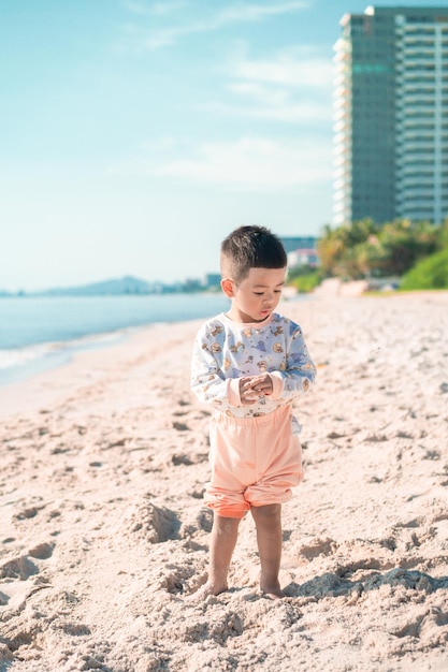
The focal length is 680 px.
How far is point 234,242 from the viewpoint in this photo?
2463 mm

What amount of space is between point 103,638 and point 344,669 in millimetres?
817

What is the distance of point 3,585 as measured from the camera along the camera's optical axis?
2.79 m

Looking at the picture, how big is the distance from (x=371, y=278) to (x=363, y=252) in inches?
105

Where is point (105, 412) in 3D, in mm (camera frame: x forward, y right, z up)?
(6543, -1131, -735)

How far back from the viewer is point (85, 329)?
26.4 meters

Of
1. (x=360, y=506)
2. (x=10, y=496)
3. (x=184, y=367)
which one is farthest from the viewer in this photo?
(x=184, y=367)

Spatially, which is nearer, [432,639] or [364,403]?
[432,639]

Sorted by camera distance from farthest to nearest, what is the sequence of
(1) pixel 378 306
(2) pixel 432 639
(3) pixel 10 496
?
(1) pixel 378 306 → (3) pixel 10 496 → (2) pixel 432 639

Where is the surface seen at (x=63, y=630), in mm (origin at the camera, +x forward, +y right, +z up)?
(2338, -547, -1008)

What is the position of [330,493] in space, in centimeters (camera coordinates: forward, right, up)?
(357, 56, -82)

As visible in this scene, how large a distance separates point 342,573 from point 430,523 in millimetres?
572

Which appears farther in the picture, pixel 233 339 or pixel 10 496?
pixel 10 496

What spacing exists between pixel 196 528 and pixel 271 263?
145 cm

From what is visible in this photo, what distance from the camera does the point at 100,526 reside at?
3.34m

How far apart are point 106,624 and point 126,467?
78.0 inches

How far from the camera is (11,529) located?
11.1 ft

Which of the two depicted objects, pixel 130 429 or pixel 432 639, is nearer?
pixel 432 639

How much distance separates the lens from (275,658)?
204 centimetres

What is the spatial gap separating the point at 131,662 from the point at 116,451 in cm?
279

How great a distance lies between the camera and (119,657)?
212 centimetres

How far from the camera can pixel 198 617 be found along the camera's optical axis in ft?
7.61

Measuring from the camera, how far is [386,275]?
53719 mm
